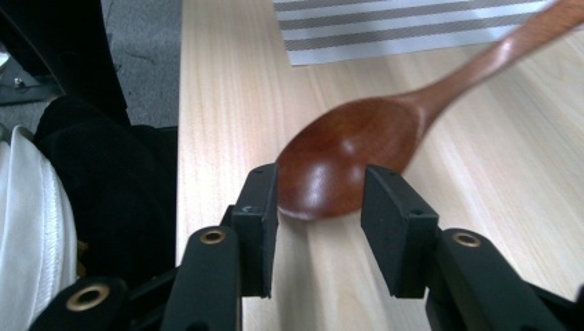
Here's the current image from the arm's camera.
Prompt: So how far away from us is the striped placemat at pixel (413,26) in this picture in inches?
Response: 8.4 inches from the camera.

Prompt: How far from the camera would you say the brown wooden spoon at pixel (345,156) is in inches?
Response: About 4.7 inches.

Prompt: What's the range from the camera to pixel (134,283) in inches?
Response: Roughly 7.6 inches from the viewpoint.

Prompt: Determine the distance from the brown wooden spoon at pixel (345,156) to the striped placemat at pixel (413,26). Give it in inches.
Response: Approximately 5.9 inches.

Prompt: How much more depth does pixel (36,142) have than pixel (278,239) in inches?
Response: My estimate is 3.8 inches.

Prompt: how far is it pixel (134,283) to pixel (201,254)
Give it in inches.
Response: Straight line: 6.5 inches.

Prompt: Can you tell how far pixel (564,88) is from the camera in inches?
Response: Pixel (564,88) sits about 7.2 inches away.

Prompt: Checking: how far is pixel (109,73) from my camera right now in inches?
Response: Close to 14.2 inches.

